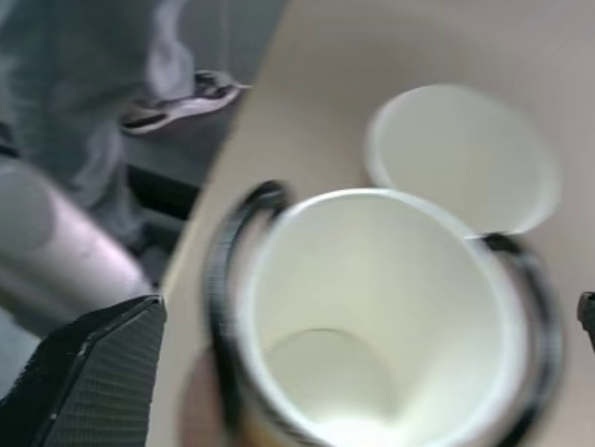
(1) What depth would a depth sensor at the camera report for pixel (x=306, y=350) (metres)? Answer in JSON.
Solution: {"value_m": 0.250}
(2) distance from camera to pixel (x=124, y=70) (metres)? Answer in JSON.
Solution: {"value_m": 0.839}
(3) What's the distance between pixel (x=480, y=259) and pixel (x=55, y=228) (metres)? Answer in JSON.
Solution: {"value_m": 0.333}
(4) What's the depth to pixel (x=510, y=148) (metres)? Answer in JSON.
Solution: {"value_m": 0.278}
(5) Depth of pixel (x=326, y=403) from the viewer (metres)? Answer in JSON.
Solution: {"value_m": 0.241}
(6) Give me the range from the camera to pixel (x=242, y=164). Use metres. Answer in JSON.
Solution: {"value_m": 0.309}
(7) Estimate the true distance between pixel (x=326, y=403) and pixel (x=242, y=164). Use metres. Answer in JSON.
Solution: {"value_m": 0.130}
